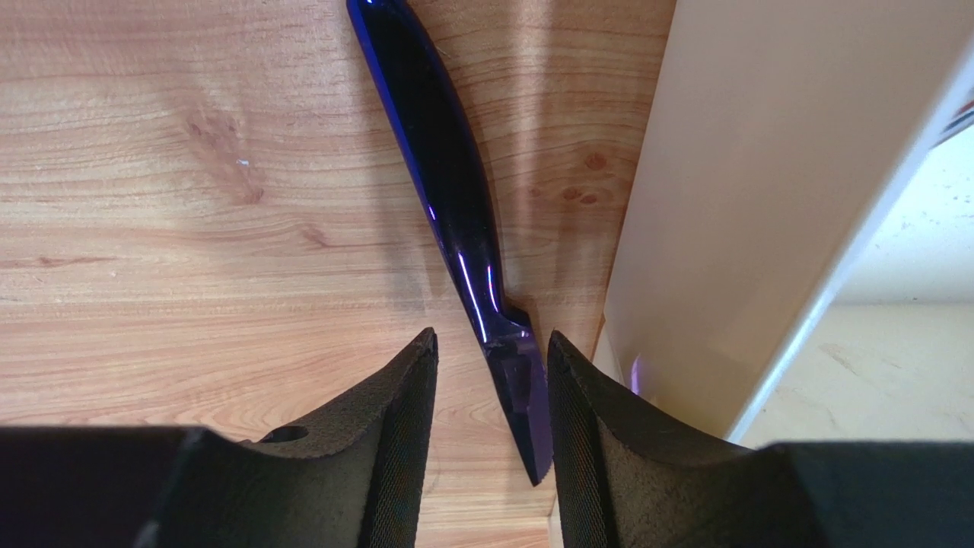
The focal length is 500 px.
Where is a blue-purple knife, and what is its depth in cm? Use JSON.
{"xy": [437, 145], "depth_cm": 11.7}
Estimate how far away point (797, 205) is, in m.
0.061
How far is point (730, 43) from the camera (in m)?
0.077
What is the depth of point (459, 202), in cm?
12.7
